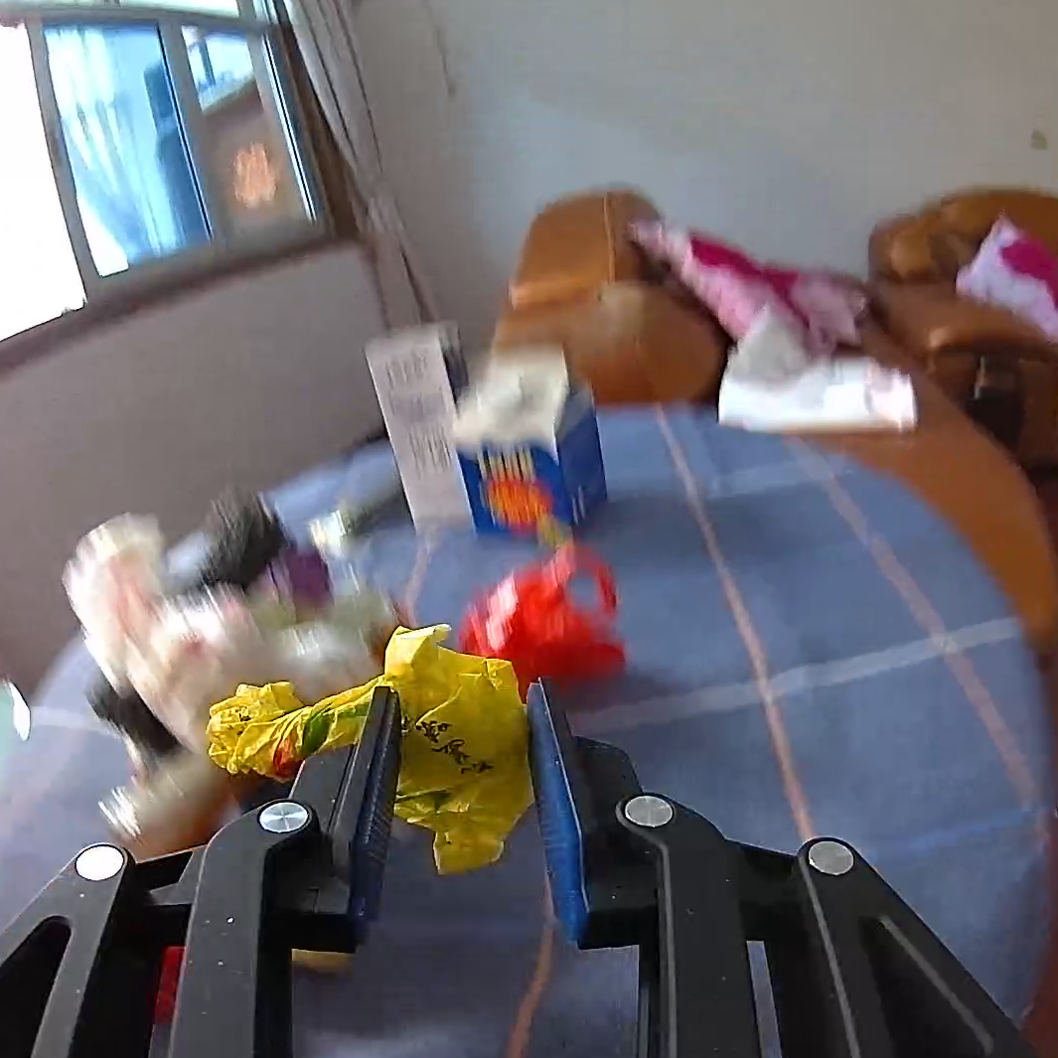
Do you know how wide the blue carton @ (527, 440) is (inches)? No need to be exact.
Around 4 inches.
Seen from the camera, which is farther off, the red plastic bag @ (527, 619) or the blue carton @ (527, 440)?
The blue carton.
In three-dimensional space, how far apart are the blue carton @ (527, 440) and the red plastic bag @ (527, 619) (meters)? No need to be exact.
Around 0.15 meters.
